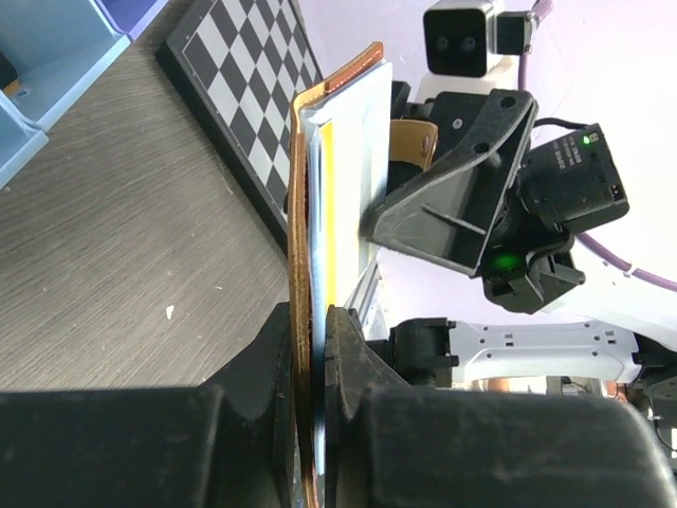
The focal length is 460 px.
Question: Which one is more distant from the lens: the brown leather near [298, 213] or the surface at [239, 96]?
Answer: surface at [239, 96]

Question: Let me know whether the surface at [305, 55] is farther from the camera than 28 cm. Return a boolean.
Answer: True

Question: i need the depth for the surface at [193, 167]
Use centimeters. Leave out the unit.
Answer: 36.9

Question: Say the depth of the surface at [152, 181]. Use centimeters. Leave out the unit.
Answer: 32.0

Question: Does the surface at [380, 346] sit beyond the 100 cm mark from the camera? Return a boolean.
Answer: False

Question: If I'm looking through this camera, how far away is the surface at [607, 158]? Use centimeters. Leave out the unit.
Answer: 29.8

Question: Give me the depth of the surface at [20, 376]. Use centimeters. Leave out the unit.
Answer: 20.9

